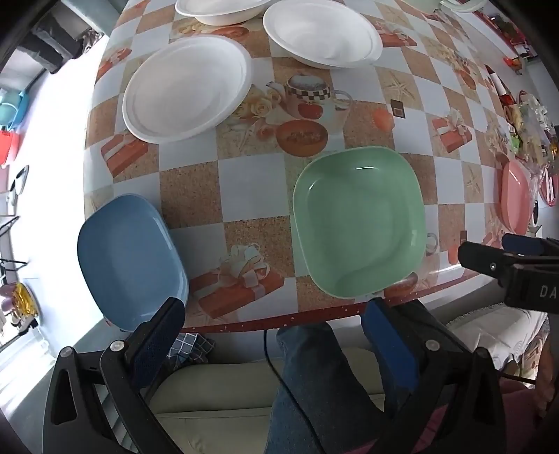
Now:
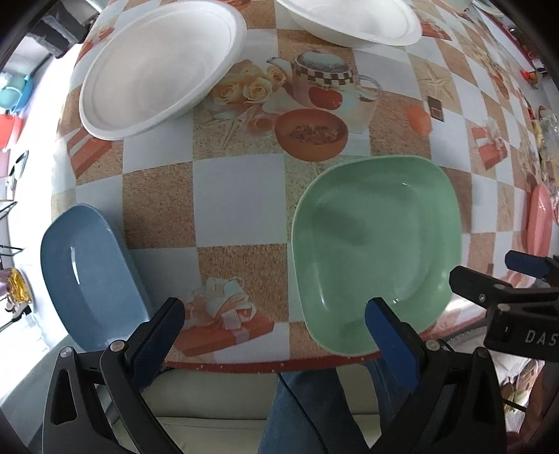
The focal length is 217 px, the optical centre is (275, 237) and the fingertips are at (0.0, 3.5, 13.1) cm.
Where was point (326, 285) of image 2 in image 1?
[322, 247]
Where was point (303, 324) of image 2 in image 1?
[307, 277]
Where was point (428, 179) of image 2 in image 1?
[391, 164]
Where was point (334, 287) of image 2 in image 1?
[328, 248]
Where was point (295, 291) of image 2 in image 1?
[300, 251]
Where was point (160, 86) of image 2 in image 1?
[188, 103]
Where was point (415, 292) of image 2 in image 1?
[392, 254]
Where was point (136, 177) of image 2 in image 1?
[172, 174]
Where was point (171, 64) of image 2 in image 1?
[195, 87]
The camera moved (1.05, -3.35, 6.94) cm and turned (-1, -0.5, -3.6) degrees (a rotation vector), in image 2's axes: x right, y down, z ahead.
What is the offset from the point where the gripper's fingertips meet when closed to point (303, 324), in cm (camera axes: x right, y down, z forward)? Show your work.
Same point in image 1: (307, 277)
Lens distortion: too large to triangulate
Depth by eye: about 19.1 cm
Right of the camera: about 2.6 cm
Down from the camera: about 8.1 cm
From the fingertips = (right, down, depth) - fingertips = (2.6, 8.1, 19.1) - (0.0, 3.5, 13.1) = (2.6, 4.6, 6.0) cm
If I closed now, would that point be between the fingertips? no
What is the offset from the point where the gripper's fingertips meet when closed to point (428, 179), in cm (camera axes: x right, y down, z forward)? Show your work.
Same point in image 1: (391, 164)
Lens distortion: too large to triangulate
Depth by eye: about 16.4 cm
Right of the camera: about 14.6 cm
Down from the camera: about -5.5 cm
From the fingertips = (right, down, depth) - fingertips = (14.6, -5.5, 16.4) - (0.0, 3.5, 13.1) = (14.6, -9.0, 3.3) cm
If I closed now, would that point be between the fingertips? no
